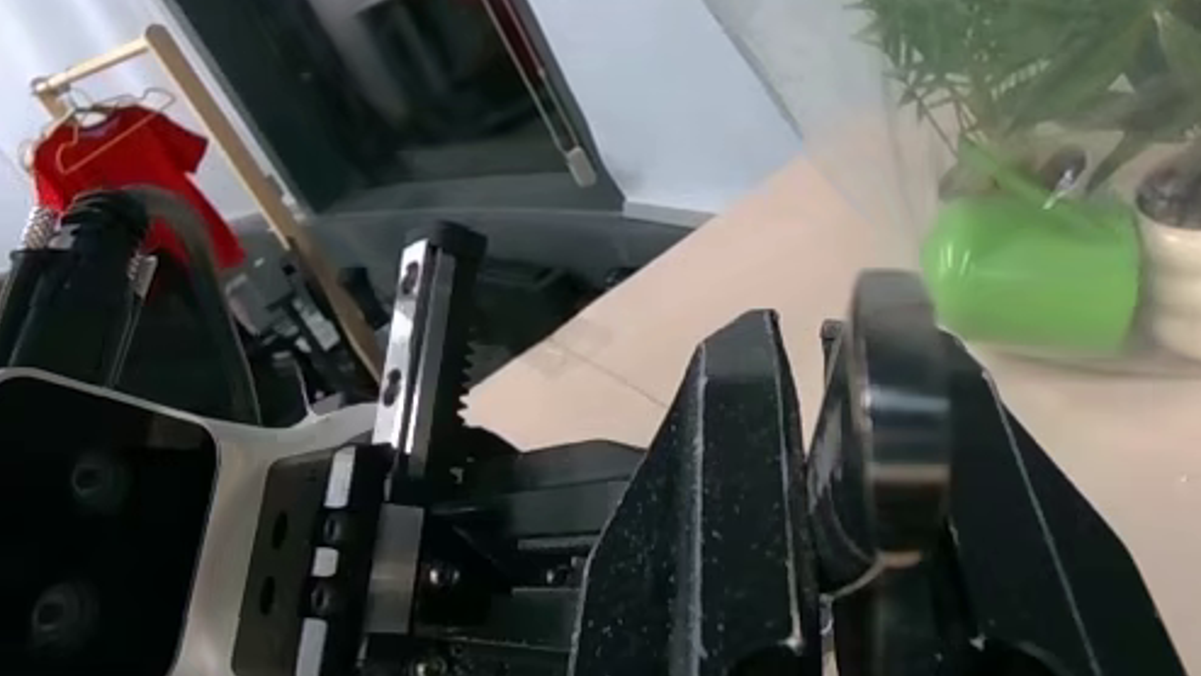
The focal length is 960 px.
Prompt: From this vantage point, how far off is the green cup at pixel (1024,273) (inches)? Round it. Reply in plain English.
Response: Seen from the camera, the green cup at pixel (1024,273) lies at a depth of 16 in.

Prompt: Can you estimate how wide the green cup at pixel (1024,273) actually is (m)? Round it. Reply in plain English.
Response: From the image, the width of the green cup at pixel (1024,273) is estimated at 0.09 m.

